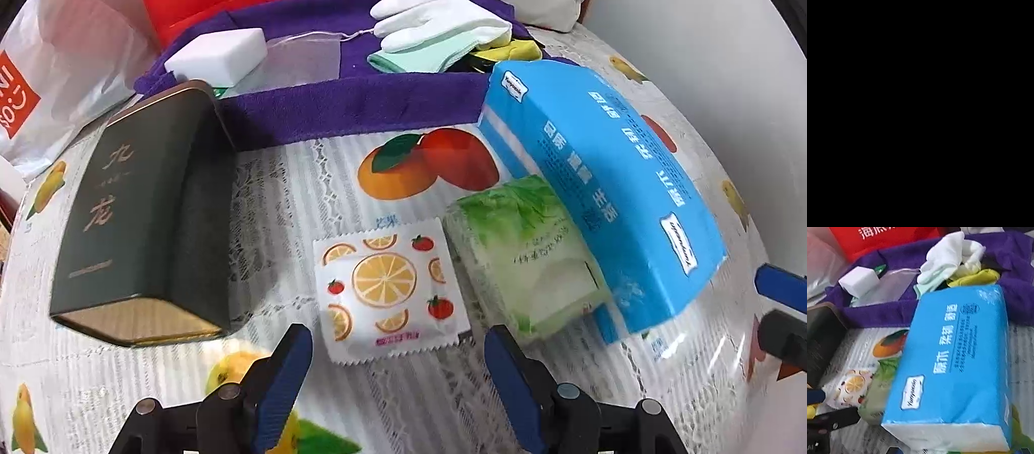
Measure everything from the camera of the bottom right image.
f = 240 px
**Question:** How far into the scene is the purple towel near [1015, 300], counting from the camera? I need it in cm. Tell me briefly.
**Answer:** Estimated at 24.5 cm.

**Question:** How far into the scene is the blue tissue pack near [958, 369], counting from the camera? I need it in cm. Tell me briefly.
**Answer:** Estimated at 16.6 cm.

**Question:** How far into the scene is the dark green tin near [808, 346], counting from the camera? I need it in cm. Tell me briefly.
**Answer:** Estimated at 30.4 cm.

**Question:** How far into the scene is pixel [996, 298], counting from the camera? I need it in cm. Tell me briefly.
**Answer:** Estimated at 21.2 cm.

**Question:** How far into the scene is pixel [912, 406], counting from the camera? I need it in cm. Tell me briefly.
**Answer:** Estimated at 16.1 cm.

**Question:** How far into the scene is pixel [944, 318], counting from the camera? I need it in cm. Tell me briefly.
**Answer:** Estimated at 21.1 cm.

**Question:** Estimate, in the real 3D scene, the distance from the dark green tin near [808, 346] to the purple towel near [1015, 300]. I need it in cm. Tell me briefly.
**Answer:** Approximately 27.0 cm.

